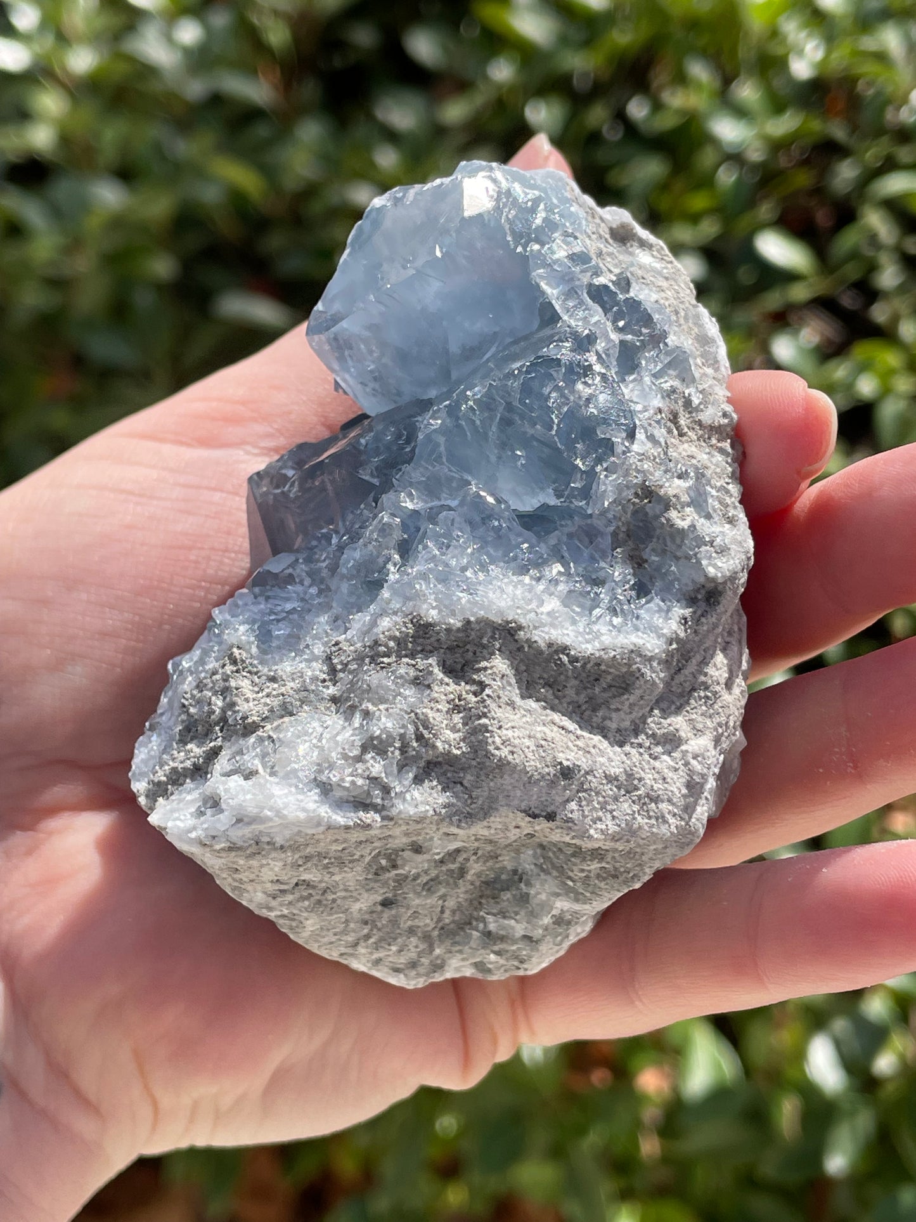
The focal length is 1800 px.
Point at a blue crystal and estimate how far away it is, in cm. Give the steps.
Pixel: (474, 597)
Endpoints: (376, 969), (584, 200)
Size in pixels = sqrt((584 - 376)^2 + (969 - 200)^2) = 797 px
Real size: about 9.3 cm
Depth = focal length * real size / size in pixels = 1800 * 9.3 / 797 = 21.0 cm
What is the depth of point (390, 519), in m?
0.210
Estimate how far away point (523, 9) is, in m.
0.287
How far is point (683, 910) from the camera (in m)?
0.223
